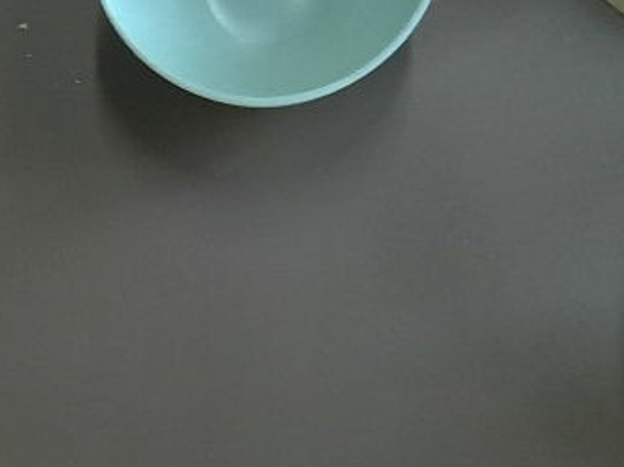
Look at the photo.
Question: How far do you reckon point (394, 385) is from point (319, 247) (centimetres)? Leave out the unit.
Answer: 6.6

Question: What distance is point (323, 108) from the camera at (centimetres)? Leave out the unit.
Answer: 38.1

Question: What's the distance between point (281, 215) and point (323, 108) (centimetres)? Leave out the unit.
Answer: 5.0

